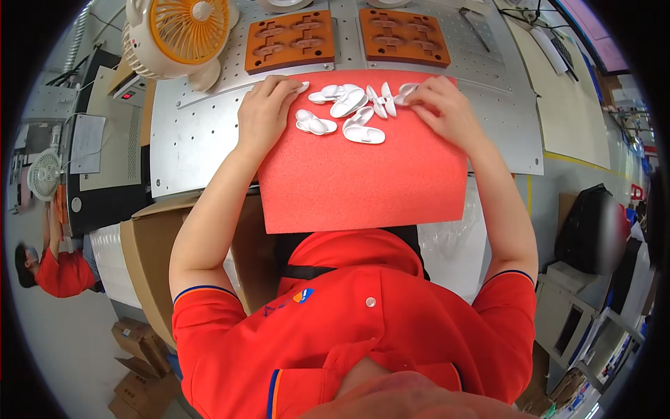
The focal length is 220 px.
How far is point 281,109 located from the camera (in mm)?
275

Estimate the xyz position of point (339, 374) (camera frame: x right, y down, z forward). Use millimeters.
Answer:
(4, 140, 162)

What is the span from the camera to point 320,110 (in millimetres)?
298

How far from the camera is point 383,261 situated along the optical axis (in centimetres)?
37.9

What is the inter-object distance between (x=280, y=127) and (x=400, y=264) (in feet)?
1.00

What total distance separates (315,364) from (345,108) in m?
0.32

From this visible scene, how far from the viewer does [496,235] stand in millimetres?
265

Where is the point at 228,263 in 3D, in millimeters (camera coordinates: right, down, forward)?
(-247, 98, 448)

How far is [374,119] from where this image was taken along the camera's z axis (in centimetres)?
29.8

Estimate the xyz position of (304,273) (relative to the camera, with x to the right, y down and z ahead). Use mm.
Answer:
(-57, 96, 391)

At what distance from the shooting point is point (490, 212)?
0.883 feet

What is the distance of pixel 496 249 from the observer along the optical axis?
0.27m

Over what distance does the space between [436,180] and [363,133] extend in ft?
0.46

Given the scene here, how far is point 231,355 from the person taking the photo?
16.2cm

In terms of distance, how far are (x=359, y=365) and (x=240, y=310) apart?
170 millimetres

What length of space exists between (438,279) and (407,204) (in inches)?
16.75

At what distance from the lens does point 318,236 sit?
447 millimetres
